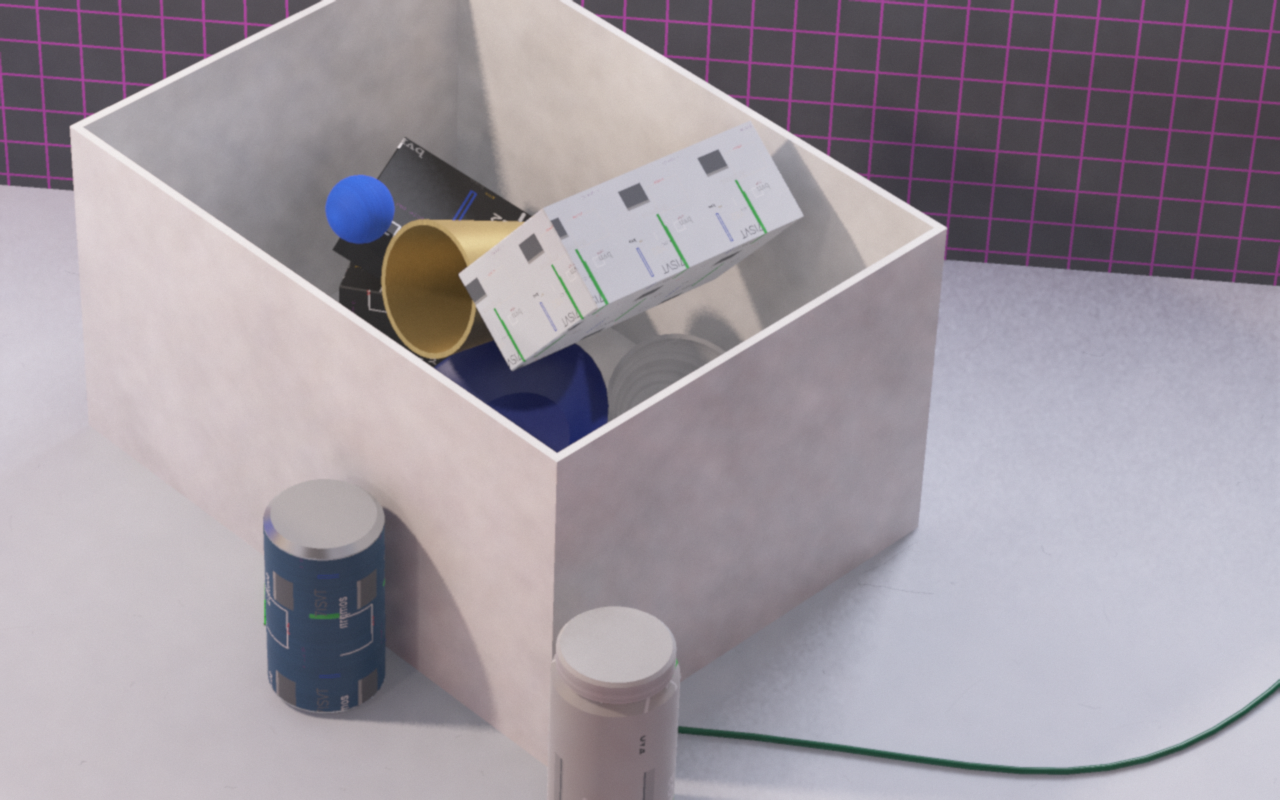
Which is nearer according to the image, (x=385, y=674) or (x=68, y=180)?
(x=385, y=674)

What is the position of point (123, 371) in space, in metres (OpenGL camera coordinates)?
(-0.302, 0.017, -2.544)

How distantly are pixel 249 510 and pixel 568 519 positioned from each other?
29.2 centimetres

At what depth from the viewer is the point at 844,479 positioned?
246.8cm

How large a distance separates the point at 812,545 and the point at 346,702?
28.3cm

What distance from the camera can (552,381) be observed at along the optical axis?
249.5 cm

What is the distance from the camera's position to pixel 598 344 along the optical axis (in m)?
2.67

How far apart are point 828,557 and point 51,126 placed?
0.78 metres

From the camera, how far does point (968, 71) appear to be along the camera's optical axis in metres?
2.91

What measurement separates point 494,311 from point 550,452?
18.2cm

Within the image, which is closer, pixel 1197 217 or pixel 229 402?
pixel 229 402

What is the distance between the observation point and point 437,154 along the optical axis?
271.4cm

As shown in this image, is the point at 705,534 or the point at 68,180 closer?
the point at 705,534

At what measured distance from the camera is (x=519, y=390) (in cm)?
250.8

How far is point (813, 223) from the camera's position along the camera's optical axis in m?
2.50

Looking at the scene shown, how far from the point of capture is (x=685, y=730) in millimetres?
2410

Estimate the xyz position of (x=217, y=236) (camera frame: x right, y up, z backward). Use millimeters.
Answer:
(-233, 90, -2400)
